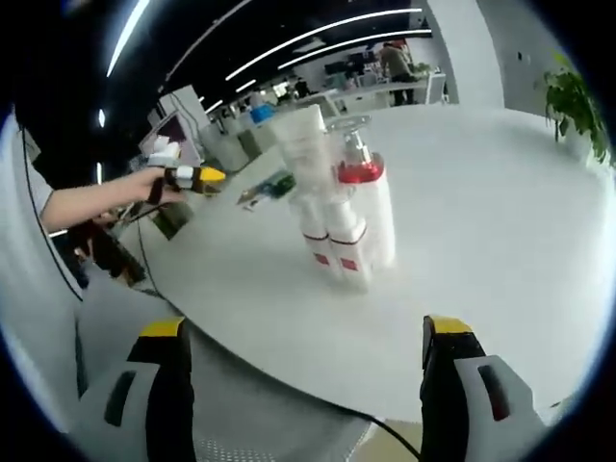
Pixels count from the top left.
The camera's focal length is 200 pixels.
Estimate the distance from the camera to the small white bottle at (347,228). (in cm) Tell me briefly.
Estimated at 16 cm.

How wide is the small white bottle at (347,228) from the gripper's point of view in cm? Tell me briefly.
3 cm

